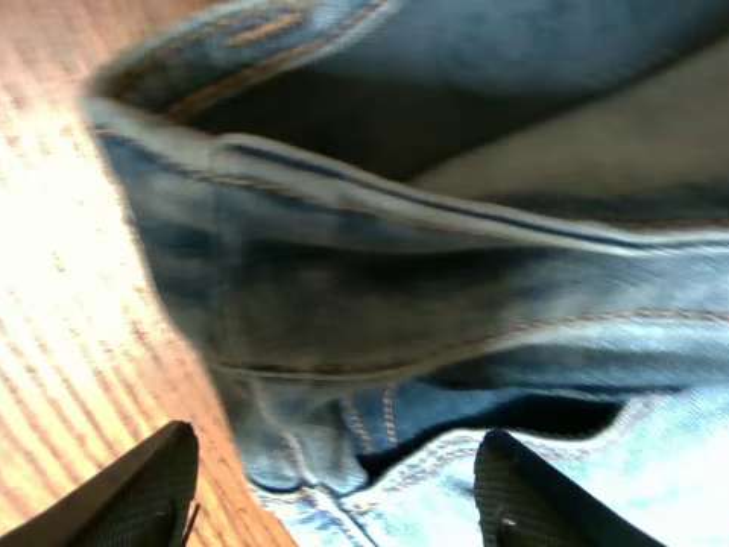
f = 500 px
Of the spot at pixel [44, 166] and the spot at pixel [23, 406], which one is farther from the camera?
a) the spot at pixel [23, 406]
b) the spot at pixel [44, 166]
a) the spot at pixel [23, 406]
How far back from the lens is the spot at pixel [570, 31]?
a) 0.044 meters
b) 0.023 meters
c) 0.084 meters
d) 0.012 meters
c) 0.084 meters
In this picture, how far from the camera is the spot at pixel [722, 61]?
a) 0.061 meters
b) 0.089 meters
b) 0.089 meters
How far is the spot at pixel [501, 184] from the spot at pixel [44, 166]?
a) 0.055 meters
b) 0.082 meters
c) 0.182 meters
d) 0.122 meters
b) 0.082 meters
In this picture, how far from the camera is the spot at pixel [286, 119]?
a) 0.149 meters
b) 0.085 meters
b) 0.085 meters
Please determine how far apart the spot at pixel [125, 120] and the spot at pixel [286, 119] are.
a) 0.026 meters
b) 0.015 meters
a) 0.026 meters
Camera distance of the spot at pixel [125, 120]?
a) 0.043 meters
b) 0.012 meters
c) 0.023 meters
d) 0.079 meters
d) 0.079 meters
